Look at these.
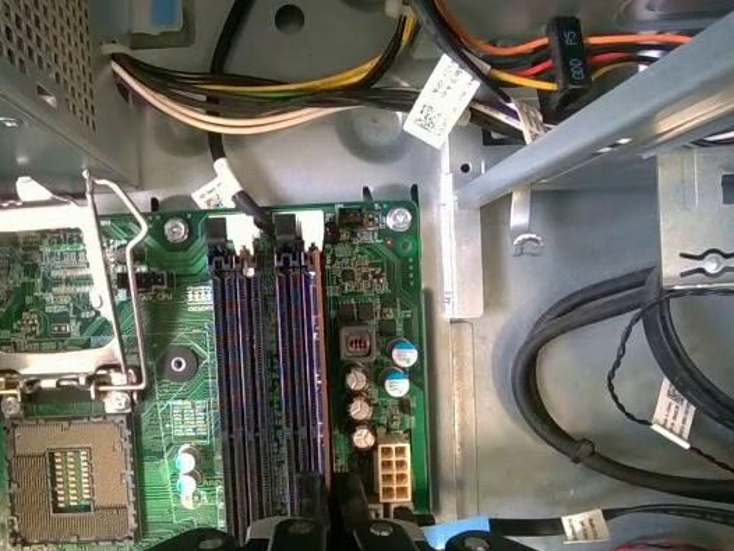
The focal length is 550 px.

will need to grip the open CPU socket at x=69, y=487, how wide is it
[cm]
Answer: 4.1 cm
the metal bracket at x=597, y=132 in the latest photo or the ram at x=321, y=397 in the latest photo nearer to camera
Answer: the metal bracket
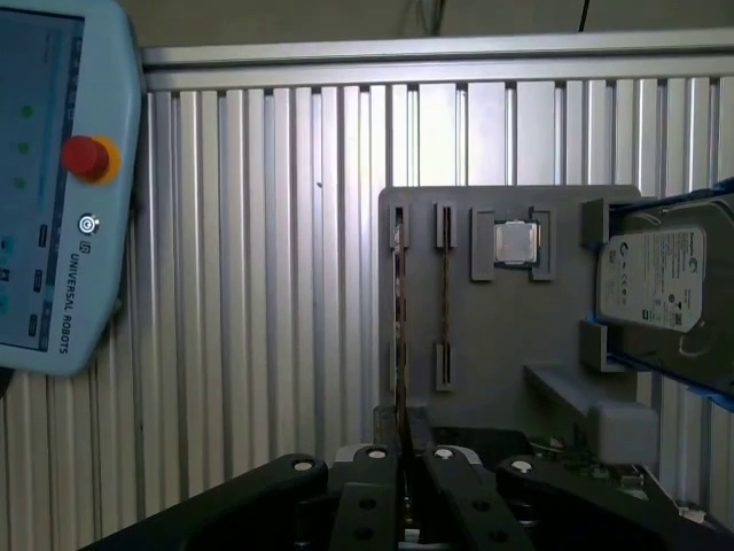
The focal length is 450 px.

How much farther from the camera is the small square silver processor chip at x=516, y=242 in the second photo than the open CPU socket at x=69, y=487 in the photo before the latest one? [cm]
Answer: 17.0 cm
